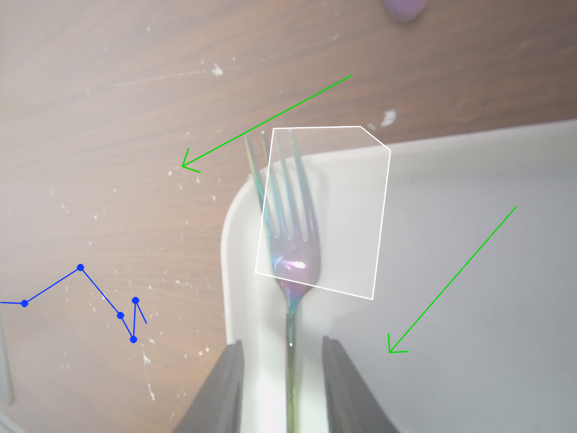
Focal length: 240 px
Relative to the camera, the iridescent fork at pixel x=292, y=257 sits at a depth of 94 millimetres.
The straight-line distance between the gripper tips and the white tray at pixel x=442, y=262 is 69 millimetres.
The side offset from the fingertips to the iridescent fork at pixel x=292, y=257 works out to 9 millimetres right.
